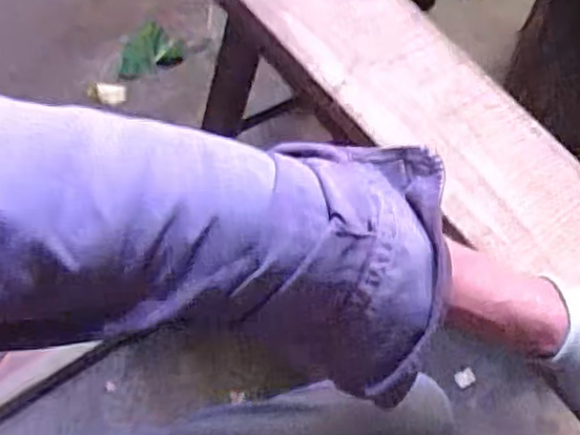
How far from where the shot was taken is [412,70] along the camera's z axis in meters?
0.591

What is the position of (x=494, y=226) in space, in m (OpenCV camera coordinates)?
(0.160, 0.008, 0.506)

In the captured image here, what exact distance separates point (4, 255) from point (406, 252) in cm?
18.3

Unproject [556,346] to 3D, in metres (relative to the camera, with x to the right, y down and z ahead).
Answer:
(0.161, 0.079, 0.386)

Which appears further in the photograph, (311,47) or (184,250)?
(311,47)

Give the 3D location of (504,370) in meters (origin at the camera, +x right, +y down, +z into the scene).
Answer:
(0.310, 0.221, 0.934)

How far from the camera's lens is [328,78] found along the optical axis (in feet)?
1.980

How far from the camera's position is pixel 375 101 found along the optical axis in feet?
1.912

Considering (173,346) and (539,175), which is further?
(173,346)

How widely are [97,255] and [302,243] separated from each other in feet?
0.290

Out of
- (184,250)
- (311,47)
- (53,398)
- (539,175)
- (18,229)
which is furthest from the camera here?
(53,398)

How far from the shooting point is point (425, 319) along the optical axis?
35.1cm

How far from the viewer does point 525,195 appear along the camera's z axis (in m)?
0.516

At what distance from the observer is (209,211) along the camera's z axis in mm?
315

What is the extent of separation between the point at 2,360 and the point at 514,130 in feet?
2.578

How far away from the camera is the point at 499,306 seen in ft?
1.246

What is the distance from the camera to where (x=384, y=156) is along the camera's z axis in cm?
40.1

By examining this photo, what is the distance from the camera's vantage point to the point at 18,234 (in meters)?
0.269

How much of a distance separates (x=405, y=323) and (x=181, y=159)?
140mm

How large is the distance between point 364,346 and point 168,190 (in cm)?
13.2

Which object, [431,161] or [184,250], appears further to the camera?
[431,161]

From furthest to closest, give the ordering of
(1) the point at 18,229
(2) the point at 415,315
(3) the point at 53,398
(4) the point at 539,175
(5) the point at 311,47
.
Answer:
1. (3) the point at 53,398
2. (5) the point at 311,47
3. (4) the point at 539,175
4. (2) the point at 415,315
5. (1) the point at 18,229

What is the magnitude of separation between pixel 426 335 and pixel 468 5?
3.777ft
